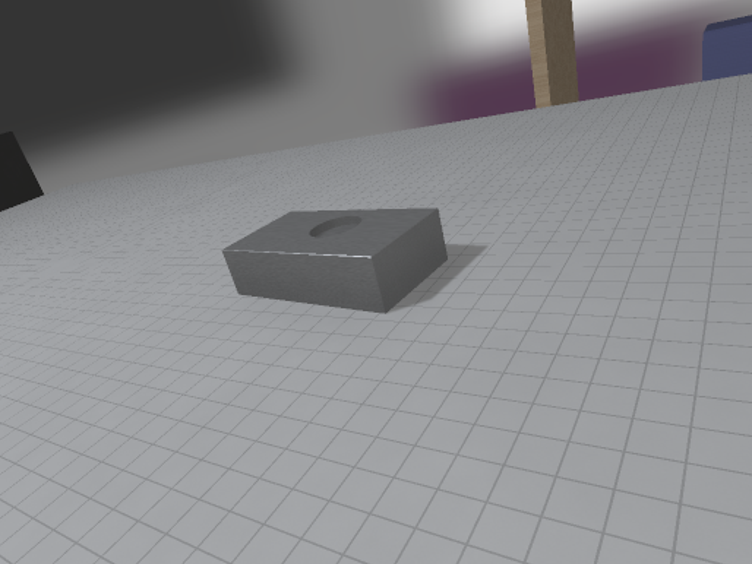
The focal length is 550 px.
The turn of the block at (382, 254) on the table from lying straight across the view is 36°.
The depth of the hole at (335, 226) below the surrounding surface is 0.7 cm.
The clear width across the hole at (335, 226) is 3.8 cm.
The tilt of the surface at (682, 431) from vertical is 90°.
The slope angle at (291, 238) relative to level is 0°.
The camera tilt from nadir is 67°.
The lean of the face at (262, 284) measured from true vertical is 0°.
